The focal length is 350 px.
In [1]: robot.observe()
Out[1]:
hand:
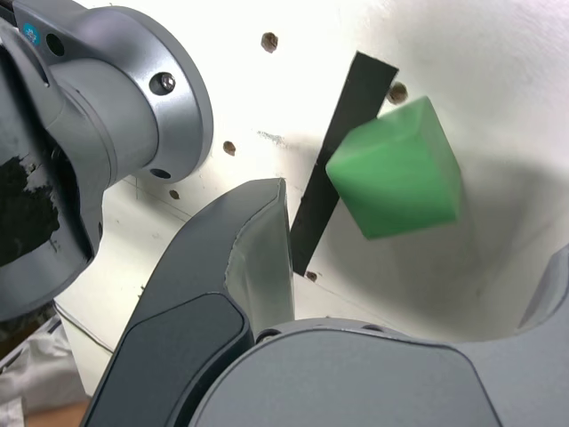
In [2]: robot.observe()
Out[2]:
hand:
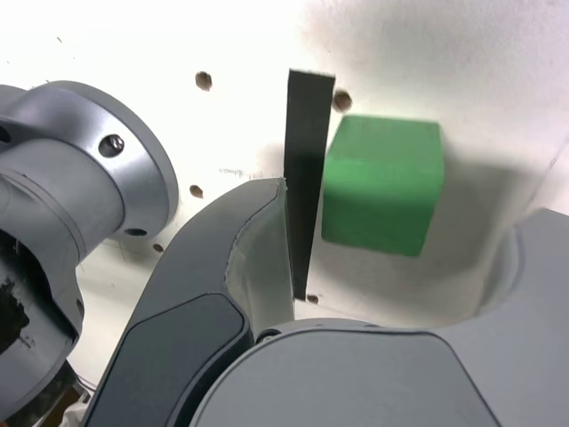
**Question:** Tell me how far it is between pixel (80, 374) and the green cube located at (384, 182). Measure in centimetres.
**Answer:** 55.0 centimeters

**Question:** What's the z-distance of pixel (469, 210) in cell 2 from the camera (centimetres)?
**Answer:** 16.1 centimeters

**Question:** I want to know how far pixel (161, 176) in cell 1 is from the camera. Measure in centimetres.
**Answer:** 22.5 centimeters

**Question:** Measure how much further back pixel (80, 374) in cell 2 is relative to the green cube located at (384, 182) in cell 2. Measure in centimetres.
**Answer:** 37.6 centimeters

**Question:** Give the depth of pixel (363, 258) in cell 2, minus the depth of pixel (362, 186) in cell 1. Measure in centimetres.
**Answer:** 5.7 centimeters

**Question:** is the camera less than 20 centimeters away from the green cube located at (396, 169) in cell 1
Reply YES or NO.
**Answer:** YES

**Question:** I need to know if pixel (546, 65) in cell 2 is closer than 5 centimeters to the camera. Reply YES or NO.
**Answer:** NO

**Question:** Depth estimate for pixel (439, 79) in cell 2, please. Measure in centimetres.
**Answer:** 13.2 centimeters

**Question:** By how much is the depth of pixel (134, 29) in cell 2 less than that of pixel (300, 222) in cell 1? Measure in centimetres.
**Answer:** 6.4 centimeters

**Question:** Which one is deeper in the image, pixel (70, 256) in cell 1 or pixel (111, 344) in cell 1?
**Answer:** pixel (111, 344) in cell 1

